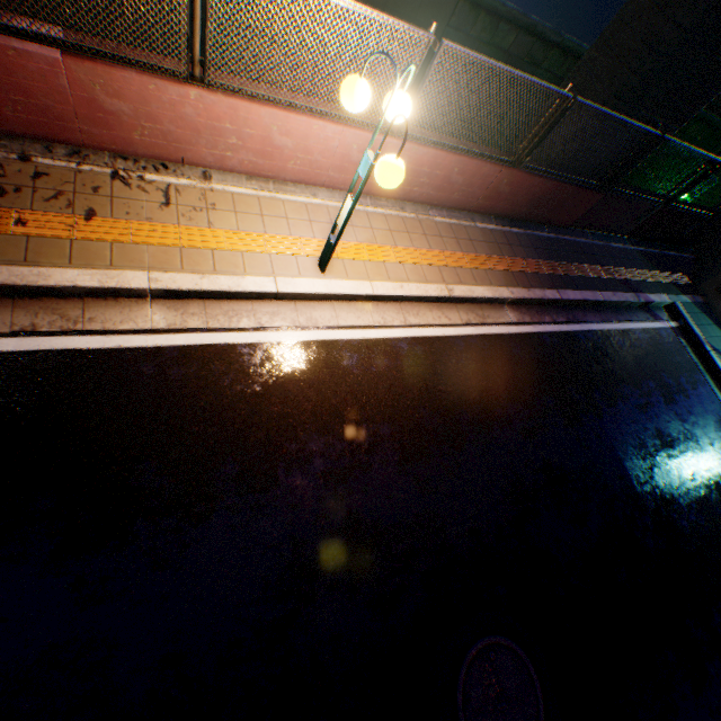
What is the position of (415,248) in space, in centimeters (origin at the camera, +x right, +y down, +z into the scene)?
(90, -184, 591)

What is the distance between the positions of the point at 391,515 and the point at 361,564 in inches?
23.5

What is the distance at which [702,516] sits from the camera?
6000 mm

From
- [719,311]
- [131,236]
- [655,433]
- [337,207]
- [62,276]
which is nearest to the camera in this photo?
[62,276]

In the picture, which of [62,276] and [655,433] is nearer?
[62,276]

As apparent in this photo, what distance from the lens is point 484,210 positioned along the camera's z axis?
705cm

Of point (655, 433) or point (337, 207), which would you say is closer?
point (337, 207)

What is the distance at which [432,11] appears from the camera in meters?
15.2

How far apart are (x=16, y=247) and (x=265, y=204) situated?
2762mm

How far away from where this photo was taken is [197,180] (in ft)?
15.6

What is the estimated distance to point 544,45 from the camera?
17.5 meters

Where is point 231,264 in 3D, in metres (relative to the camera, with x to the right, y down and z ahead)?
(-1.57, -1.17, 4.39)

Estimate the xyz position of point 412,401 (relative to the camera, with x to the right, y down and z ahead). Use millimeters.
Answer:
(694, 544, 4773)

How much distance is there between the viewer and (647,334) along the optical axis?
319 inches

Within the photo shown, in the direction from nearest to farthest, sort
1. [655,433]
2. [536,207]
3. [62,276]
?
[62,276], [655,433], [536,207]

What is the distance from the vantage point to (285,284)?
4566 millimetres

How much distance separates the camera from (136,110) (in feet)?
13.3

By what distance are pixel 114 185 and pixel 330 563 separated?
192 inches

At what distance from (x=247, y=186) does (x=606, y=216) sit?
8.21 m

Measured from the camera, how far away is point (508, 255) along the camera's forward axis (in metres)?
6.93

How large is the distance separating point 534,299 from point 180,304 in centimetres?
584

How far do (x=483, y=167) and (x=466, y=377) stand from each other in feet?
11.9
